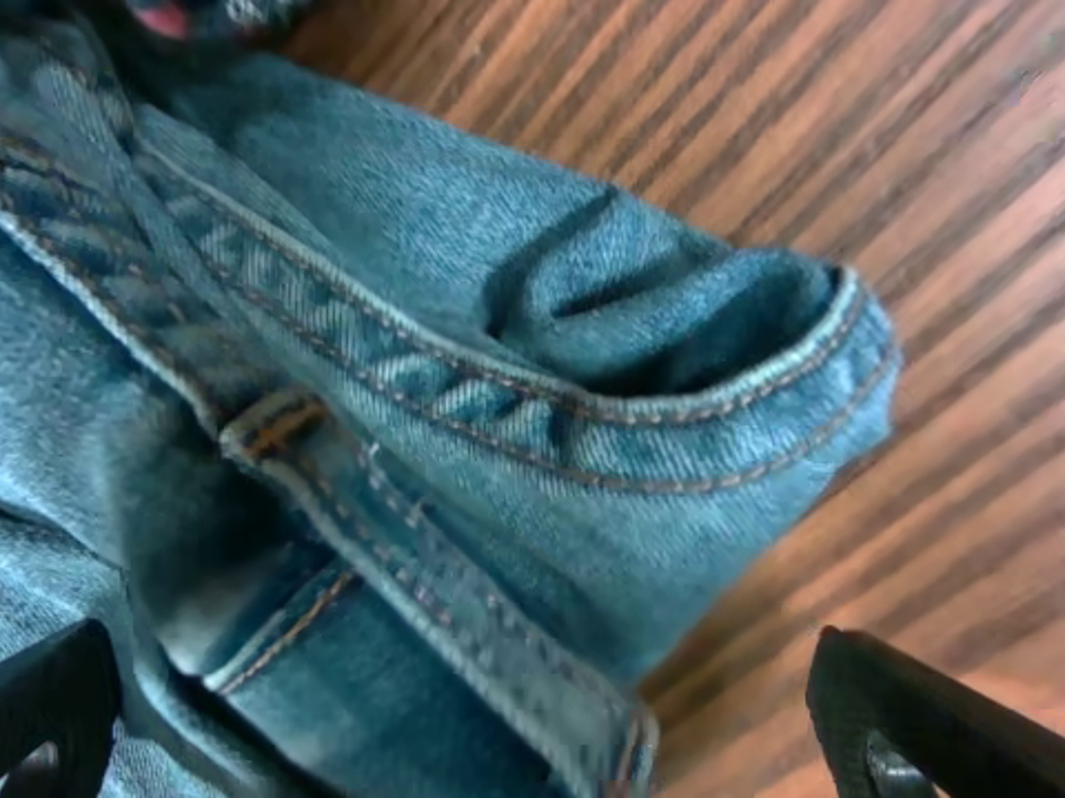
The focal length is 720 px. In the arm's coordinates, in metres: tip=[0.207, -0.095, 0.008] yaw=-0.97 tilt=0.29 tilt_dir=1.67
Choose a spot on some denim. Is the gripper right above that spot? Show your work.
Denim: pixel (491, 497)
Going straight down, the gripper lands at: (480, 660)
Error right in the image: about 0.001 m
Error up in the image: about 0.023 m
Image right, in the arm's axes = (cos(yaw), sin(yaw)) = (cos(-0.97), sin(-0.97)) = (0.565, -0.825)
Image up, in the arm's axes = (-sin(yaw), cos(yaw)) = (0.825, 0.565)
Move = error right * image right + error up * image up = 0.001 * (0.565, -0.825) + 0.023 * (0.825, 0.565) = (0.020, 0.012) m
Target = tip + move = (0.207, -0.095) + (0.020, 0.012) = (0.227, -0.083) m
Distance to move = sqrt(0.020^2 + 0.012^2) = 0.023 m
Lined up (within 0.02 m)? 0.023 >= 0.02, so no
